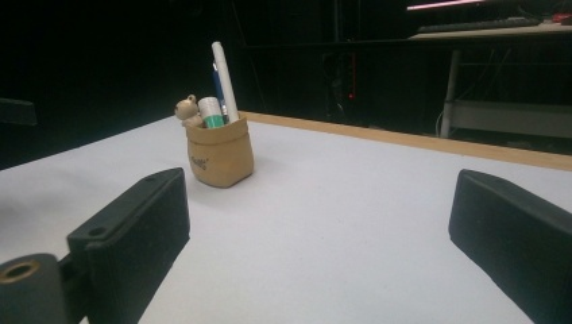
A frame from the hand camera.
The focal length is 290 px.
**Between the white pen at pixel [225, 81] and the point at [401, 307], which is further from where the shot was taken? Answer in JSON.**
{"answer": "white pen at pixel [225, 81]"}

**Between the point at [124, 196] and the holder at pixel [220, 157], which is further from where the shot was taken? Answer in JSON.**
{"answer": "holder at pixel [220, 157]"}

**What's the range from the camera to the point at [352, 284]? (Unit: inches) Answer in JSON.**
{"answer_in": 8.3}

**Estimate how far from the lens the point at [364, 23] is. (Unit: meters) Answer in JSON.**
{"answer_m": 1.982}

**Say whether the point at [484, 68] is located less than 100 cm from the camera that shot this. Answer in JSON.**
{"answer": false}

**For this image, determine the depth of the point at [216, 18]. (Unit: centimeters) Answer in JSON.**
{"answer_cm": 143.7}

